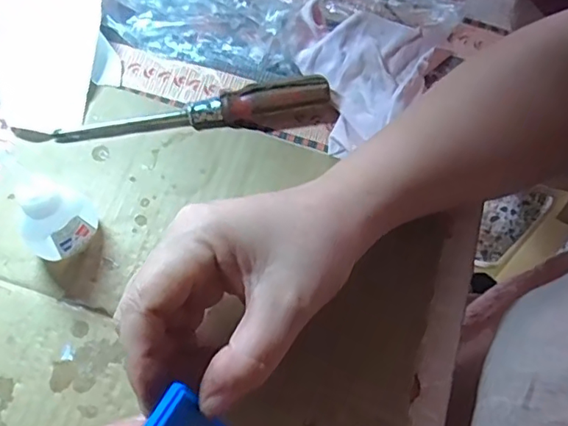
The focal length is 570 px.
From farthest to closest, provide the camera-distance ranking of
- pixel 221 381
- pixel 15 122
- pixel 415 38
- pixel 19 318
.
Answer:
pixel 415 38, pixel 15 122, pixel 19 318, pixel 221 381

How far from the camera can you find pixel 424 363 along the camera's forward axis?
295 millimetres

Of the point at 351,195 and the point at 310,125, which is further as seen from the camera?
the point at 310,125

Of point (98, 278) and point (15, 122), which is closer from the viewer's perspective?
point (98, 278)

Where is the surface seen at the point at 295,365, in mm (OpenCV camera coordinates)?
(6, 75, 283)

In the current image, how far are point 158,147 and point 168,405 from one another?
163 millimetres

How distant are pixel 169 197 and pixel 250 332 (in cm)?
12.3

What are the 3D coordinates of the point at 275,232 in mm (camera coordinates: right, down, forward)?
(-3, 8, 228)

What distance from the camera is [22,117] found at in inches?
12.92

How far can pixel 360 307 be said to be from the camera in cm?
29.4

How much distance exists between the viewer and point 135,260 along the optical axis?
0.302 m

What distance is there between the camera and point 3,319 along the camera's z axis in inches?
11.25

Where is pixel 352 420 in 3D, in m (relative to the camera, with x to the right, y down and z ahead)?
(0.034, 0.101, 0.279)

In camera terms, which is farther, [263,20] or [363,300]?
[263,20]

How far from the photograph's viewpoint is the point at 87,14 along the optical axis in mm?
333

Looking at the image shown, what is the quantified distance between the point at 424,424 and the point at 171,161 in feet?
0.638

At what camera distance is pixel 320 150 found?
340 millimetres

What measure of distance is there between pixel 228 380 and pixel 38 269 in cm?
13.7

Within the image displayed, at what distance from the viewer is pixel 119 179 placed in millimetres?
318

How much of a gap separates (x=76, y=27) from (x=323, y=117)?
0.503 ft

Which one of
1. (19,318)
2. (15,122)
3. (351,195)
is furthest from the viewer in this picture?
(15,122)

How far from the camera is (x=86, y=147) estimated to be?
1.067 ft

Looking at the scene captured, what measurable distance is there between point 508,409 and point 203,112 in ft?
0.717
